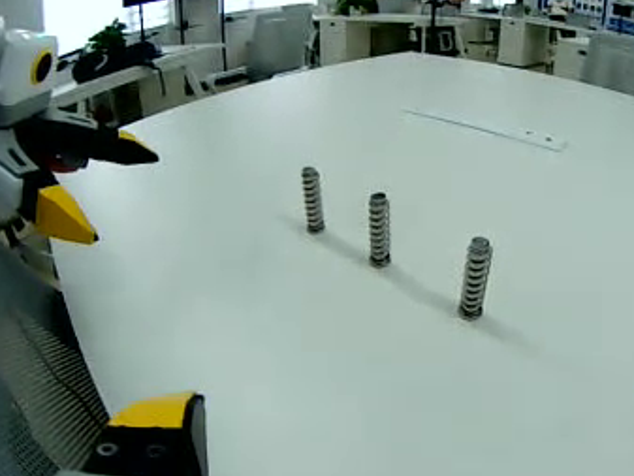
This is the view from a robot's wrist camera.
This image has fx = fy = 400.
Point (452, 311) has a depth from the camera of 25.6 cm.
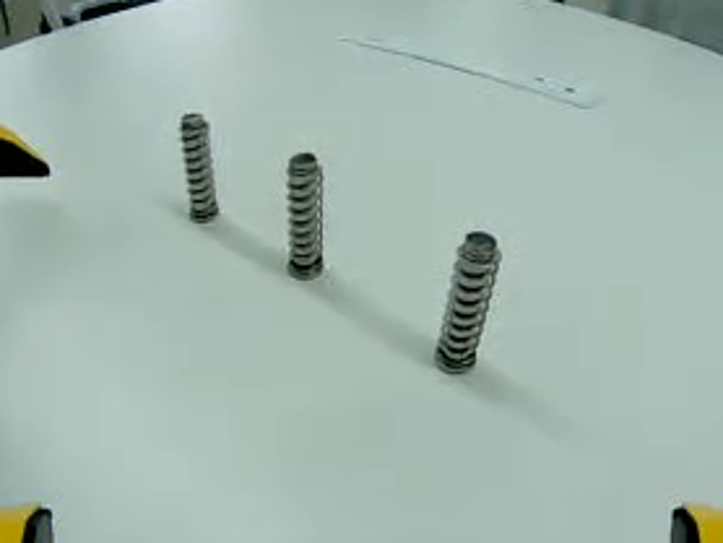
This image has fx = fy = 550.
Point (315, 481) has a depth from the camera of 17.3 cm.
